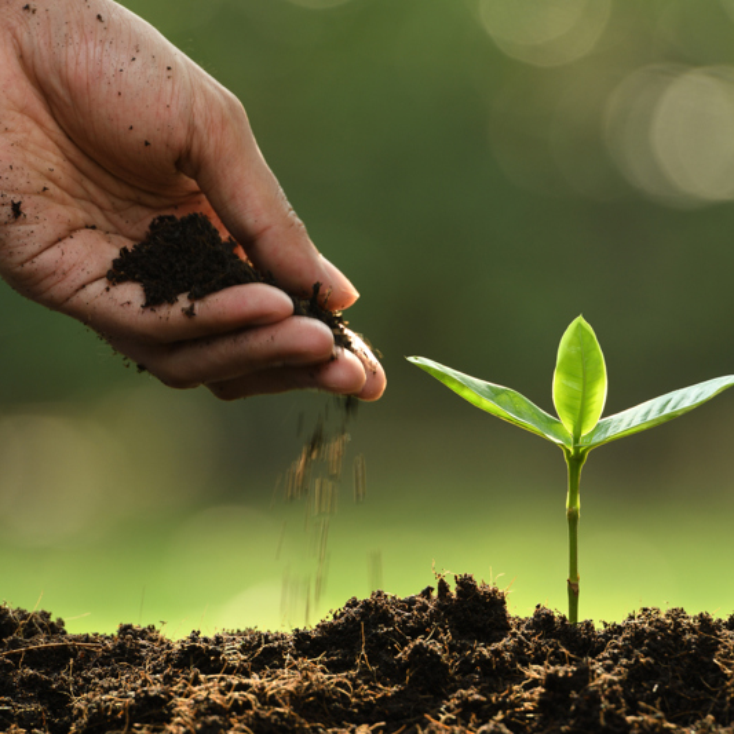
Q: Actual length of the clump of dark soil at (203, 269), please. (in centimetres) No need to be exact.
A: 7
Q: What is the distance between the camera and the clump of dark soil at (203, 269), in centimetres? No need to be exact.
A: 24
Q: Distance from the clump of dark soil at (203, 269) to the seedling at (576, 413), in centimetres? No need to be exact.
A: 12
